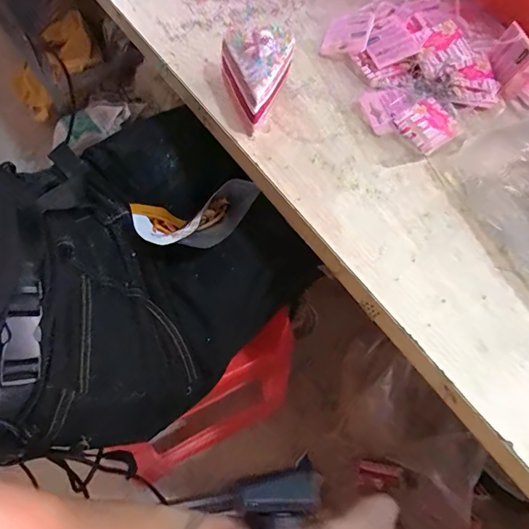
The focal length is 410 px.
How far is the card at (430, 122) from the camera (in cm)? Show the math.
Edge pixels: (403, 137), (446, 107)
Physical size ≈ 4.8 cm
Apparent size = √((446 - 403)² + (137 - 107)²) = 52 px
Distance from the camera = focal length × physical size / apparent size = 410 × 4.8 / 52 = 37.8 cm
